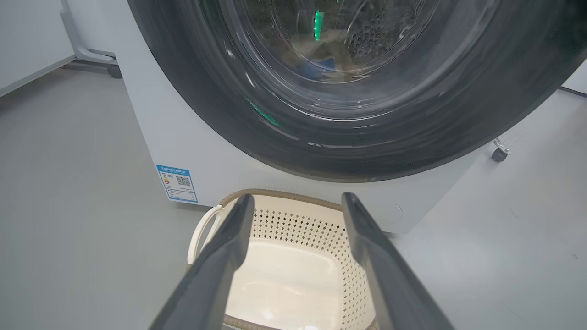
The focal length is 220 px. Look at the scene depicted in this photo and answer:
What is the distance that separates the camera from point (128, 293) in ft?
1.243

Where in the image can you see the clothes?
[318,68]

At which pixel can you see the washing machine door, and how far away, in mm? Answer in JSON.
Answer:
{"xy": [348, 151], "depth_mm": 336}

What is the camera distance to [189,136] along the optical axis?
0.359m

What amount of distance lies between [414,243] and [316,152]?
1.495ft

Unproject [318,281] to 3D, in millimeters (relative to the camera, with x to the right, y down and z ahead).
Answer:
(48, 211, 441)

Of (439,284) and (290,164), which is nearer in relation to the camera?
(290,164)

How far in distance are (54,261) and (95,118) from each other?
1.584ft

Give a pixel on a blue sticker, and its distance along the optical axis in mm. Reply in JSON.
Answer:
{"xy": [178, 183], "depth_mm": 432}

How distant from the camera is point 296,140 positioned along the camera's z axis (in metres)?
0.327

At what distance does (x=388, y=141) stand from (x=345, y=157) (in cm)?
6.5

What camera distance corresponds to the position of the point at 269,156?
343mm

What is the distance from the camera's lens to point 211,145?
14.67 inches

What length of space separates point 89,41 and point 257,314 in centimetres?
105.6

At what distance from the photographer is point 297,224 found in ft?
1.457

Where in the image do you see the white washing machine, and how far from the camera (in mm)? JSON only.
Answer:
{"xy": [183, 133], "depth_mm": 355}

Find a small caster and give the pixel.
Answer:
(499, 155)

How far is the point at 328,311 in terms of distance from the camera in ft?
1.310

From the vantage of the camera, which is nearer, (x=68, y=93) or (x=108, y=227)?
(x=108, y=227)

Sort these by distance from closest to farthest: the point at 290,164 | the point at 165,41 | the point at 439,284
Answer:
the point at 165,41 < the point at 290,164 < the point at 439,284

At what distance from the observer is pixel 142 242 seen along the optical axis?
1.470 feet

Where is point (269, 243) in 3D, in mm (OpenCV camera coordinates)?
(-53, 146, 477)
